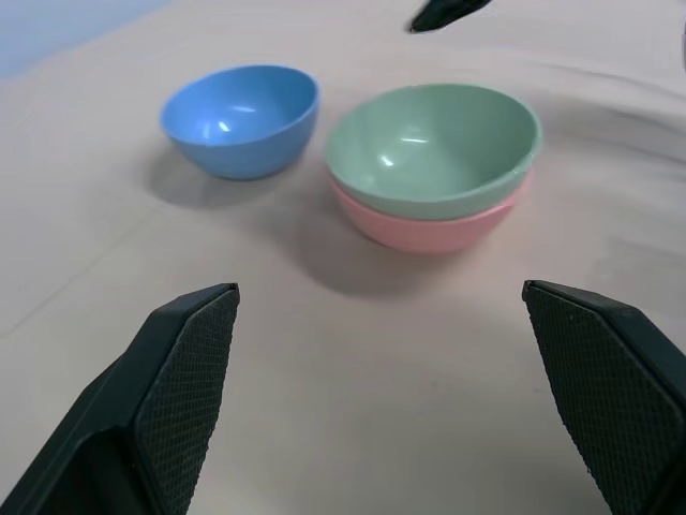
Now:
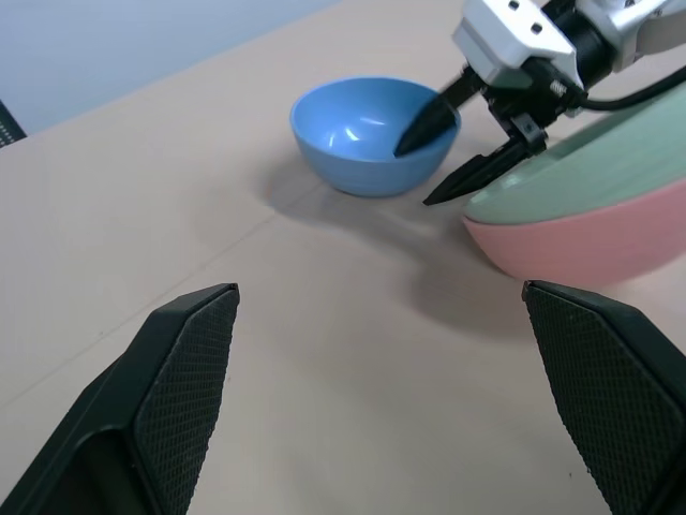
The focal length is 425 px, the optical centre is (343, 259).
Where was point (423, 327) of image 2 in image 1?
[307, 290]
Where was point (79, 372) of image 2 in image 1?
out of view
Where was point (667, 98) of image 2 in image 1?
moved
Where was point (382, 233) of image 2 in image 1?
[264, 212]
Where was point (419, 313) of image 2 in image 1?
[303, 279]
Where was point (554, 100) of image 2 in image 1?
moved
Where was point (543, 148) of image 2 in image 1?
moved
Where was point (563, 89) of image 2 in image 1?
moved
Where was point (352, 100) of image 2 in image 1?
[223, 88]
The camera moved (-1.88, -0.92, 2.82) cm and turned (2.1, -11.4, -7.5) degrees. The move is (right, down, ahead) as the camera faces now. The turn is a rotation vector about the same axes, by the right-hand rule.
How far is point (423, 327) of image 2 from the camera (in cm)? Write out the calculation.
In image 1: (307, 290)
Lens distortion: small
With the camera's turn undone = (307, 290) rotated by (-2.1, 11.4, 7.5) degrees = (387, 306)
Parallax in x = 387 - 423 = -36 px
Pixels from centre = 387 - 343 = 44 px
Depth = (focal length * move right - pixels from centre * move ahead) / parallax = (425 * (-1.88) - 44 * 2.82) / (-36) = (-799 - 124.08) / (-36) = -923.08 / (-36) = 25.6 cm
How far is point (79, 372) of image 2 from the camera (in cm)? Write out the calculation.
In image 1: out of view, so can't triangulate
Depth by eye: about 26.4 cm
